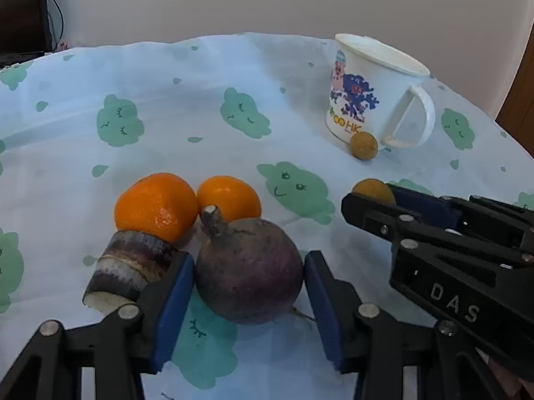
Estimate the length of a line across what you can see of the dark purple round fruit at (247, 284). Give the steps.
Physical span: about 4.6 cm
Opposite edges: (242, 324), (256, 217)
Span in pixels = sqrt((256 - 242)^2 + (324 - 217)^2) = 108 px
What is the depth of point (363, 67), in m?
0.21
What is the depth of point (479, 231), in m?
0.12
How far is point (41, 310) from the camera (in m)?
0.11
